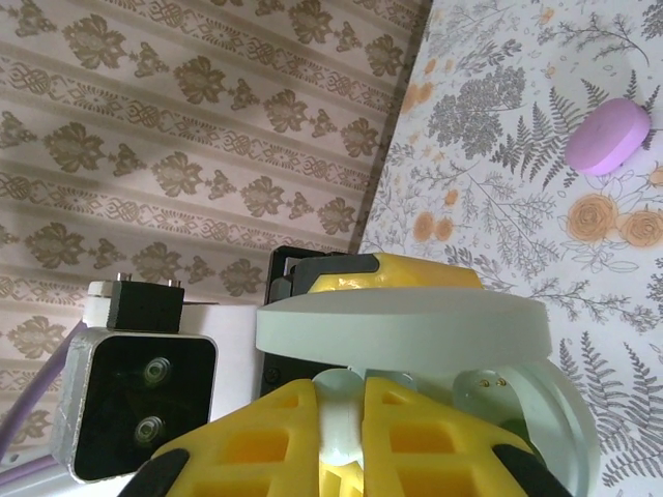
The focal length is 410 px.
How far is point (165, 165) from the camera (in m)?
0.599
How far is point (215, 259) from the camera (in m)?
0.661
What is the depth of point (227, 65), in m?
0.599
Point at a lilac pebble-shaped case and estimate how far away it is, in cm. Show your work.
Location: (608, 135)
Opposite edges: (585, 118), (628, 157)
Span in the image = √((628 − 585)² + (157 − 118)²) = 58 px
True span ≈ 4.4 cm
Depth = focal length × true span / span in the image = 410 × 4.4 / 58 = 31.1 cm
